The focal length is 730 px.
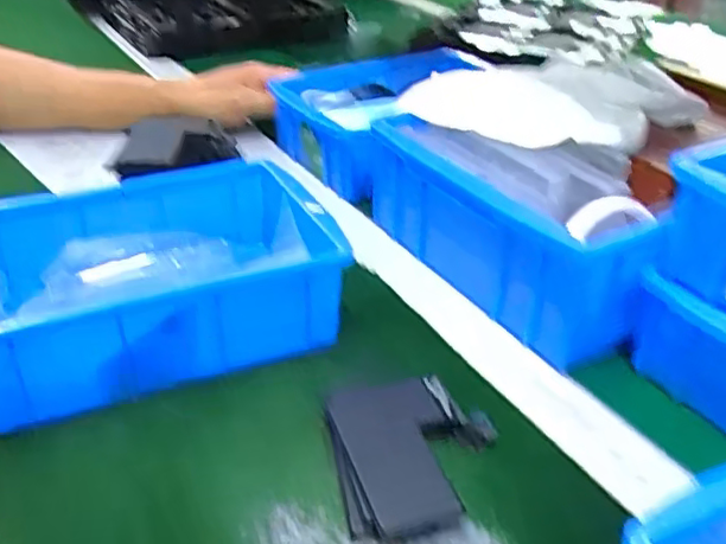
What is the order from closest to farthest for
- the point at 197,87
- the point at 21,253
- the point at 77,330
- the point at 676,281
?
the point at 77,330, the point at 676,281, the point at 21,253, the point at 197,87

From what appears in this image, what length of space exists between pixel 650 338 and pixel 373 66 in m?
0.383

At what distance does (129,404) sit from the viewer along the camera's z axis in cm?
36.2

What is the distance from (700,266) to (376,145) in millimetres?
216

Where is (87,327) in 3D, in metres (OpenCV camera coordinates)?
(-0.125, 0.025, 0.326)

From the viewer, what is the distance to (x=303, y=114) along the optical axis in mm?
584

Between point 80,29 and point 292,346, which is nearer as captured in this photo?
point 292,346

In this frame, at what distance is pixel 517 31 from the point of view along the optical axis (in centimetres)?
91.0

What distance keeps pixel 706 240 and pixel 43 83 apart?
1.850 ft

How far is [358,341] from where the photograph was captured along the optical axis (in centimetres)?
42.3

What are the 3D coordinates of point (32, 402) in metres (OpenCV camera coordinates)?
(-0.155, 0.061, 0.337)

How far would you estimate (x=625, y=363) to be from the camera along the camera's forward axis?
40.7 centimetres

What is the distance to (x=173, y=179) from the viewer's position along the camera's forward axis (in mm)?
447

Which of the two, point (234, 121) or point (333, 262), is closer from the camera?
point (333, 262)

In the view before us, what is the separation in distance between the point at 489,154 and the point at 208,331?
213mm

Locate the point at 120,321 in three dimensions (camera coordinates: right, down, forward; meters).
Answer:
(-0.112, 0.023, 0.333)

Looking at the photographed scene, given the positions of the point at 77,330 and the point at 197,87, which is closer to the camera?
the point at 77,330

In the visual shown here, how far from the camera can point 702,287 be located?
0.353m

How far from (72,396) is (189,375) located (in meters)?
0.058

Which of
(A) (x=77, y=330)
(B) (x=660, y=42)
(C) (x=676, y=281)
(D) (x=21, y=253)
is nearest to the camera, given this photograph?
(A) (x=77, y=330)

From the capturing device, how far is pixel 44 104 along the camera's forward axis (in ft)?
2.155

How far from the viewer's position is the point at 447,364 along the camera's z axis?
39.3 cm

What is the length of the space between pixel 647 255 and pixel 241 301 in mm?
201
